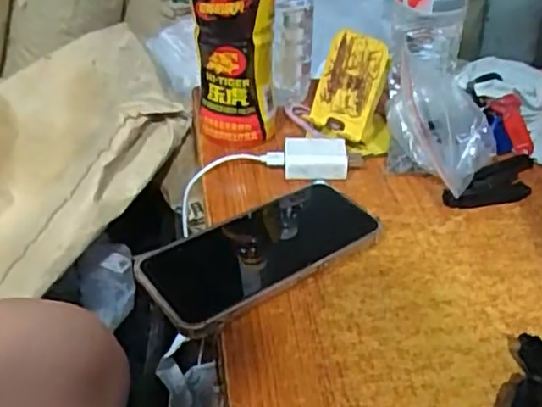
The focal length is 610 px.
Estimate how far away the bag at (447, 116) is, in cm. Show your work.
Edge pixels: (400, 44), (468, 186)
True size ≈ 13.8 cm
Size in the image = sqrt((468 - 400)^2 + (186 - 44)^2) = 157 px
Distance = focal length * true size / size in the image = 610 * 13.8 / 157 = 53.6 cm
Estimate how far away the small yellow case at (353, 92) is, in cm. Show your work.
Edge pixels: (376, 38), (342, 137)
True size ≈ 9.5 cm
Size in the image = sqrt((376 - 342)^2 + (137 - 38)^2) = 105 px
Distance = focal length * true size / size in the image = 610 * 9.5 / 105 = 55.2 cm
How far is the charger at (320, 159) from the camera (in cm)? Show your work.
Edge pixels: (283, 159), (348, 159)
True size ≈ 5.7 cm
Size in the image = 348 - 283 = 65 px
Distance = focal length * true size / size in the image = 610 * 5.7 / 65 = 53.5 cm
